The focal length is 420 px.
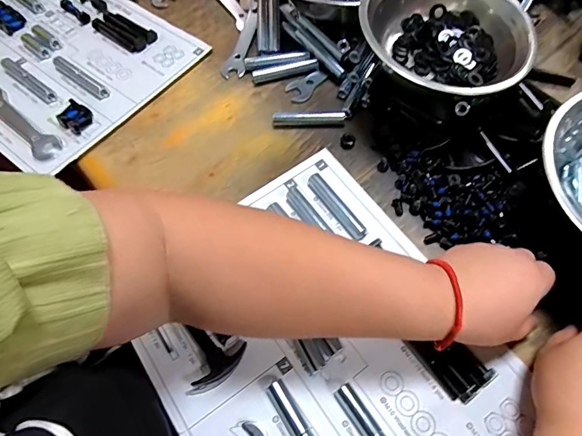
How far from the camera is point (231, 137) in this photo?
0.529 metres

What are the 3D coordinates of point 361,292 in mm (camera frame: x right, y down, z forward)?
(50, 53, 296)

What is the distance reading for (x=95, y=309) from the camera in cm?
23.4

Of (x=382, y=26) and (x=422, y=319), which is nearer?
(x=422, y=319)

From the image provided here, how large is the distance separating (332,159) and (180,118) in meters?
0.203

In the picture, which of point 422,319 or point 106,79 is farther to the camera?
point 106,79

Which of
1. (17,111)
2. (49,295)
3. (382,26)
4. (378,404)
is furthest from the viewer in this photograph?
(17,111)

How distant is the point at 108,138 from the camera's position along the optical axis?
537 millimetres

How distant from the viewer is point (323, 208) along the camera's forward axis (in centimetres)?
46.6

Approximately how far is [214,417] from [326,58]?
0.438 meters

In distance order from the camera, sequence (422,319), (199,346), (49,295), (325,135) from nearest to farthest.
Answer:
(49,295)
(422,319)
(199,346)
(325,135)

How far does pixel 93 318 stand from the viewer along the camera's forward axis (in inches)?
9.24

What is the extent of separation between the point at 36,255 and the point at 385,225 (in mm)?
328

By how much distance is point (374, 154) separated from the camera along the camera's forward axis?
49.5cm

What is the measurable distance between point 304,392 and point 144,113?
0.389 meters

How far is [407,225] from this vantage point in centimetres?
45.0

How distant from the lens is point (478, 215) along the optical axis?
0.417 metres

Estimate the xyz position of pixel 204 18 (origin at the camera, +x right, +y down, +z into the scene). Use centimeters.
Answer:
(-12.5, -29.2, 63.0)

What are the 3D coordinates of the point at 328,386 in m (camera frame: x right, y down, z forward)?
(0.035, 0.153, 0.383)

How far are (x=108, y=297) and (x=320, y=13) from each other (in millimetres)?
461

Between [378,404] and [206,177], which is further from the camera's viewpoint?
[206,177]

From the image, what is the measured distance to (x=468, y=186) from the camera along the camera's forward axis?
437 millimetres

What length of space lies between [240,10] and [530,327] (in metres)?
0.563
